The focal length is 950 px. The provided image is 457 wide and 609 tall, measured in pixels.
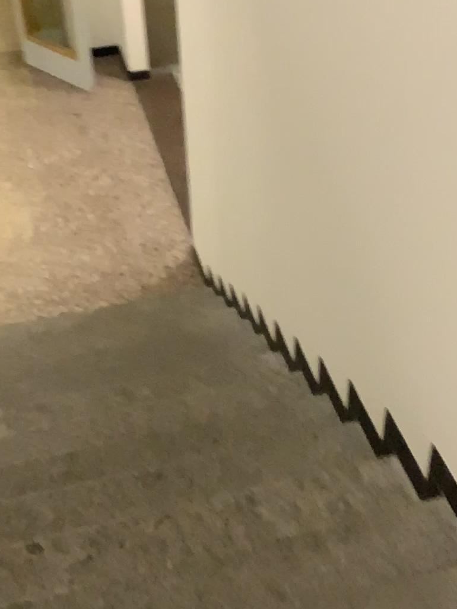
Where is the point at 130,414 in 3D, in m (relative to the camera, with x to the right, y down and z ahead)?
(-0.38, 0.42, 3.68)

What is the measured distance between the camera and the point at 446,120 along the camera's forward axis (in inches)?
86.1

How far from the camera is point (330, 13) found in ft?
9.29

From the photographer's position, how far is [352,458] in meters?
2.92

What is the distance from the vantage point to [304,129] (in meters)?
3.32

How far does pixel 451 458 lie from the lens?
2585 millimetres

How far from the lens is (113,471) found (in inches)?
124

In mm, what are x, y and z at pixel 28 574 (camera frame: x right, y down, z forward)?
(-534, 719, 2553)

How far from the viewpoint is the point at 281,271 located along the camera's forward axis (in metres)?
3.97

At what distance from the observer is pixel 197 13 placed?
4385 mm

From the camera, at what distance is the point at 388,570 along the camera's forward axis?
2.30 m

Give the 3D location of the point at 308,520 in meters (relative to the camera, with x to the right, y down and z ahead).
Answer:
(0.22, 0.59, 2.63)
